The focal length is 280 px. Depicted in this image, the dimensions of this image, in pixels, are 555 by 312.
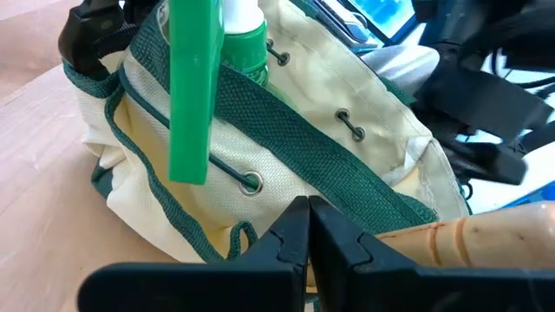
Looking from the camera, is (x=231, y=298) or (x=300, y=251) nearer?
(x=231, y=298)

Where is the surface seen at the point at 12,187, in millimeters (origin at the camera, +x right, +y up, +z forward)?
(-147, -16, 152)

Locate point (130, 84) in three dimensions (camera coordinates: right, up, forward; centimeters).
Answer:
(-6.7, 3.3, 12.5)

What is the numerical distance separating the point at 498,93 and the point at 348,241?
19.3 cm

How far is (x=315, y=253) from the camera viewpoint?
0.290ft

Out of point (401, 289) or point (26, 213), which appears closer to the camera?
point (401, 289)

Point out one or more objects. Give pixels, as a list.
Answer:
- wooden handle (469, 238)
- green band (286, 148)
- bright green flat bar (192, 87)

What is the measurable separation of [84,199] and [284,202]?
135 mm

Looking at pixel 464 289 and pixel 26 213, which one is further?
pixel 26 213

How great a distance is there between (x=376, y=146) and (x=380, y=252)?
4.10 inches

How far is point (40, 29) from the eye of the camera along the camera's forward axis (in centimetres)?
23.5

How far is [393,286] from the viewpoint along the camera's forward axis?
0.04 m

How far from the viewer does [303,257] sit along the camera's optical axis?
0.06m

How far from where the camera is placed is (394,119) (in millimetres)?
161

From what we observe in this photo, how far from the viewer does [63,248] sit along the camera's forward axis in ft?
0.49

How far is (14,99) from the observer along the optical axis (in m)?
0.18

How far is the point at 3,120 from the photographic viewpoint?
0.563ft

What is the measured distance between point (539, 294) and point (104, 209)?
7.89 inches
